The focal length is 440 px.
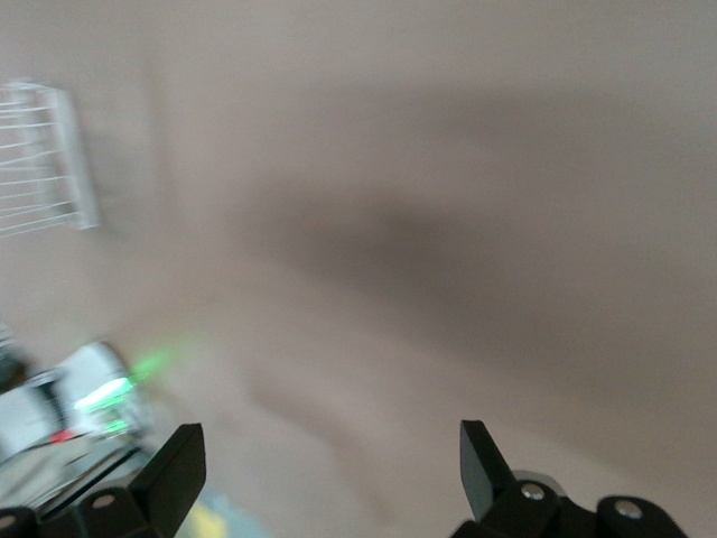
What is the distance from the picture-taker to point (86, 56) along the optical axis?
0.614 metres

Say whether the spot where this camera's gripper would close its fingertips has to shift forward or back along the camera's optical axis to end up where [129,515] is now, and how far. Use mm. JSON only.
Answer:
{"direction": "back", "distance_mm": 66}

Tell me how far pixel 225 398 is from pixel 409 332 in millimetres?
422

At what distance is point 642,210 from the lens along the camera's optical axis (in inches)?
12.71

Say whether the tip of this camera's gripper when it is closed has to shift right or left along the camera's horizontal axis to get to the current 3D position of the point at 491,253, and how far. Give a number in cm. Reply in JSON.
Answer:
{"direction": "right", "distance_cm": 13.1}

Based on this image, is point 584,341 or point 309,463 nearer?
point 584,341

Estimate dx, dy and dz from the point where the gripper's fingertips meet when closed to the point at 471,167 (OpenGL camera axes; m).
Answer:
(0.107, 0.151, -0.218)

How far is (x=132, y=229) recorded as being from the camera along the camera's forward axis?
2.343ft

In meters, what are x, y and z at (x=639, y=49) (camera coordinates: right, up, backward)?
(0.188, 0.149, -0.291)

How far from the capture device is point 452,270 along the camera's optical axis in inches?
16.87

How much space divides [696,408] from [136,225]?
2.488 ft

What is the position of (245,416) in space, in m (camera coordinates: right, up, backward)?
(-0.197, -0.249, -0.738)

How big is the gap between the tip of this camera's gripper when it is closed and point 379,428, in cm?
43.1

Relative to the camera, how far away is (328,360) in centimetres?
57.2

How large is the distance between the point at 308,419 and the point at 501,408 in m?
0.301

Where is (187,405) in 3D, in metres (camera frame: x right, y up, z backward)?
(-0.340, -0.263, -0.843)

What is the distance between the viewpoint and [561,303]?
1.253ft

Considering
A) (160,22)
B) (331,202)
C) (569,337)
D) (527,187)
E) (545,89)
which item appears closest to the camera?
(545,89)

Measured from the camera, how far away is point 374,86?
402 millimetres

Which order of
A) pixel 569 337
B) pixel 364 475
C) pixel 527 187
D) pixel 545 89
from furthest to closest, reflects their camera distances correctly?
pixel 364 475
pixel 569 337
pixel 527 187
pixel 545 89

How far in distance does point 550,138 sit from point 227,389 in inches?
24.63

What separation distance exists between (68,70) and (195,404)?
59.8 cm

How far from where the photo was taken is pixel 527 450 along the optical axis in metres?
0.456

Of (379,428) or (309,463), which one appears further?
(309,463)

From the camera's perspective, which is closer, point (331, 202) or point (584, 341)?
point (584, 341)

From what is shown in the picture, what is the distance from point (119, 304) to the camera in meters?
0.845

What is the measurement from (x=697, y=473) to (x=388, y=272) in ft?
1.077
